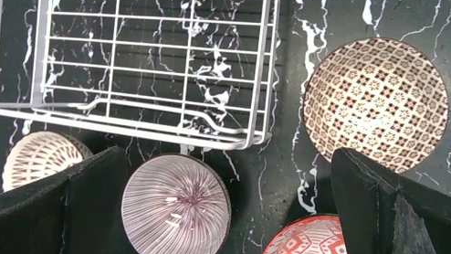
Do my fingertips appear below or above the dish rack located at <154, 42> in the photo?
below
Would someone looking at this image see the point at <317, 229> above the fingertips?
no
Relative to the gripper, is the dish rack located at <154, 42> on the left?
yes
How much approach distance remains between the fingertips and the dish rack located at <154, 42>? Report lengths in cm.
24.2cm
